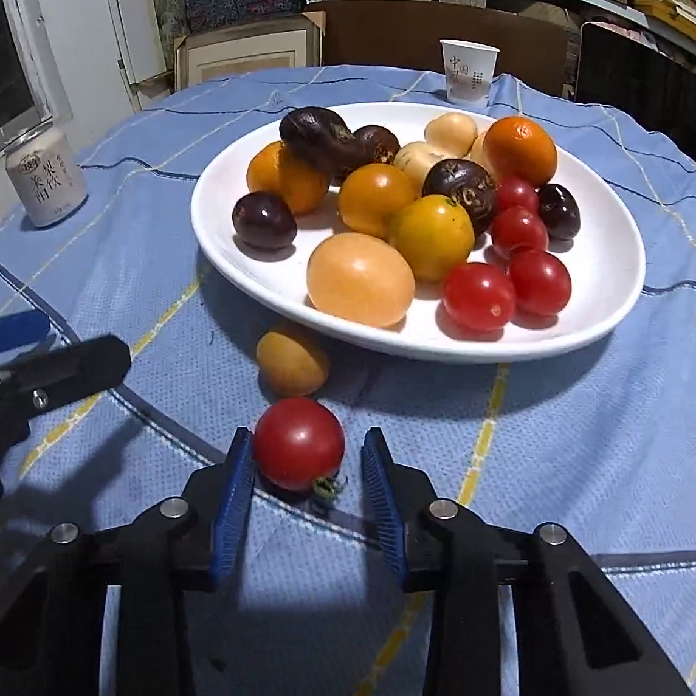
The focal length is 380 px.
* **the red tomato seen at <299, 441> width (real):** 3 cm.
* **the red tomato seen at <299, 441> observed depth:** 11 cm.
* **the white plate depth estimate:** 15 cm.
